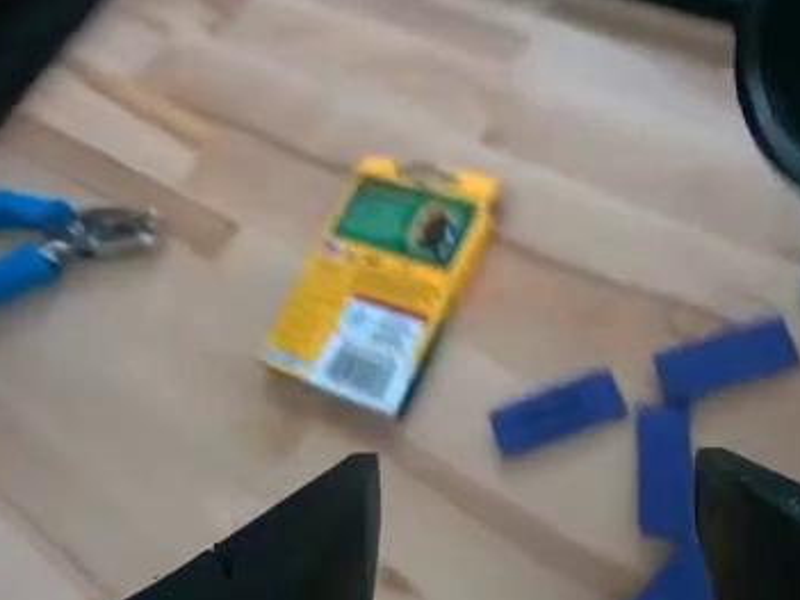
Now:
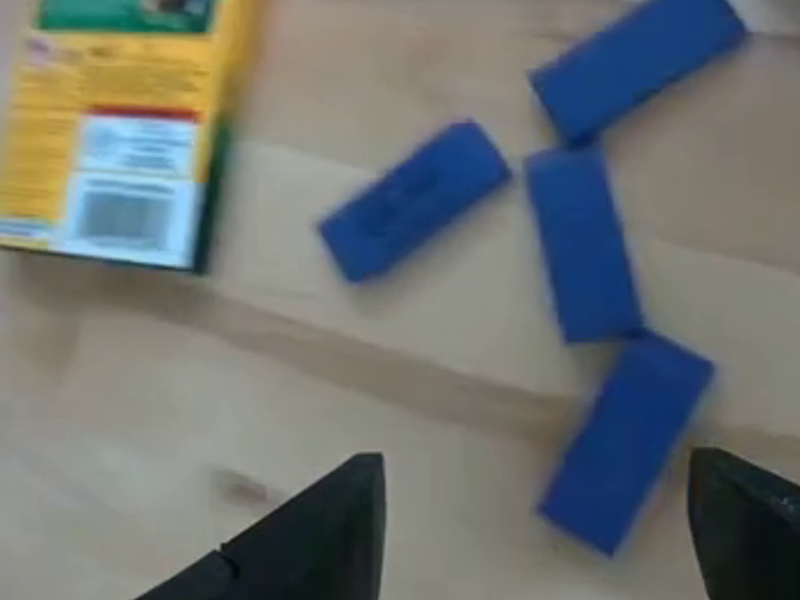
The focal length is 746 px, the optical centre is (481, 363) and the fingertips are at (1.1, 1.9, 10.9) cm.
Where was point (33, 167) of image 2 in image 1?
[305, 322]
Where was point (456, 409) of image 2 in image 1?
[555, 560]
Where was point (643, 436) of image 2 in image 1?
out of view
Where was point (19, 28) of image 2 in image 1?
[321, 230]
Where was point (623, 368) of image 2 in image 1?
[676, 562]
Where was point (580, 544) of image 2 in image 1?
out of view
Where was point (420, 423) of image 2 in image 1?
[529, 563]
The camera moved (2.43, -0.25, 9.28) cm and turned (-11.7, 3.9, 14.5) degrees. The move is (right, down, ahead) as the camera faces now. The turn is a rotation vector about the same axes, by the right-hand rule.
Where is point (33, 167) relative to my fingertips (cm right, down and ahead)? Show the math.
In image 1: (305, 322)
Lens distortion: small
Without the rotation = (305, 322) rotated by (11.7, -3.9, -14.5) degrees = (221, 220)
Parallax in x = 221 − 33 = 188 px
Pixels from centre = 221 − 481 = -260 px
Depth = (focal length × move right − pixels from centre × move ahead) ÷ parallax = (746 × 2.43 − (-260) × 9.28) ÷ 188 = (1812.78 − (-2412.8)) ÷ 188 = 4225.58 ÷ 188 = 22.5 cm
Right of the camera ≈ -13.7 cm
Down from the camera ≈ -6.0 cm
From the fingertips = (right, down, depth) − fingertips = (-13.7, -6.0, 22.5) − (1.1, 1.9, 10.9) = (-14.8, -7.9, 11.6) cm
Is that point where the fingertips would close? no
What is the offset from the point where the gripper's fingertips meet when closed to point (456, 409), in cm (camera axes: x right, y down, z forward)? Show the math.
In image 1: (555, 560)
Lens distortion: small
Without the rotation = (555, 560) rotated by (11.7, -3.9, -14.5) degrees = (529, 387)
Parallax in x = 529 − 456 = 73 px
Pixels from centre = 529 − 481 = 48 px
Depth = (focal length × move right − pixels from centre × move ahead) ÷ parallax = (746 × 2.43 − 48 × 9.28) ÷ 73 = (1812.78 − 445.44) ÷ 73 = 1367.34 ÷ 73 = 18.7 cm
Right of the camera = (x − centre x) × depth ÷ focal length = (456 − 481) × 18.7 ÷ 746 = -0.6 cm
Down from the camera = (y − centre y) × depth ÷ focal length = (409 − 363) × 18.7 ÷ 746 = 1.2 cm
From the fingertips = (right, down, depth) − fingertips = (-0.6, 1.2, 18.7) − (1.1, 1.9, 10.9) = (-1.7, -0.7, 7.8) cm
Is that point where the fingertips would close? no
